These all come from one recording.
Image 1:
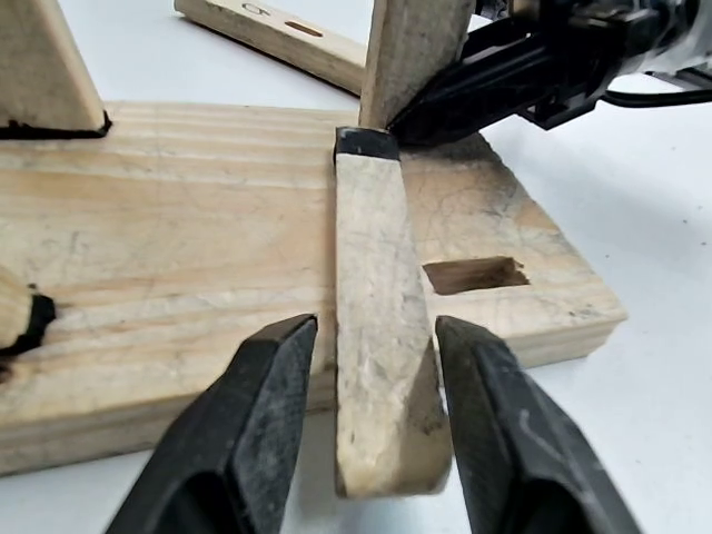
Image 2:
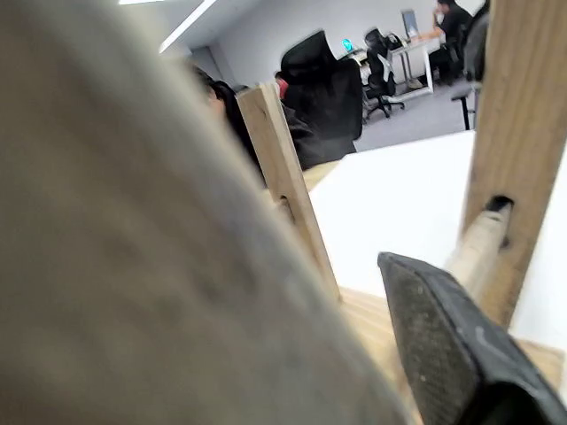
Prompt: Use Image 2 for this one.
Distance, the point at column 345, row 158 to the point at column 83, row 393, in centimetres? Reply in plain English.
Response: approx 71.7 cm

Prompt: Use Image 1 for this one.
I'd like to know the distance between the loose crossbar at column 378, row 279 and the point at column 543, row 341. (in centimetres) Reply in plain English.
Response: Close to 6.2 cm.

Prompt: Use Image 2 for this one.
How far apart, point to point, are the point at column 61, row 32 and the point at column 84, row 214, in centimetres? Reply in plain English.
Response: Estimated: 3.1 cm.

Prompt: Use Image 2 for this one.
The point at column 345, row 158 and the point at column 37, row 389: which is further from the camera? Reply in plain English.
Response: The point at column 345, row 158, by depth.

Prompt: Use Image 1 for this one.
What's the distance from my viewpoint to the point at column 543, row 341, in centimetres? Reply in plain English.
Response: It's about 11.7 cm away.

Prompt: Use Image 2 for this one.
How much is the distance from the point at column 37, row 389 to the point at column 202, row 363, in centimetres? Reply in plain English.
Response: approx 2.7 cm

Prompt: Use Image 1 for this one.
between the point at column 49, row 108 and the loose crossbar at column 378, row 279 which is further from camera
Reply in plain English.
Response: It's the point at column 49, row 108.

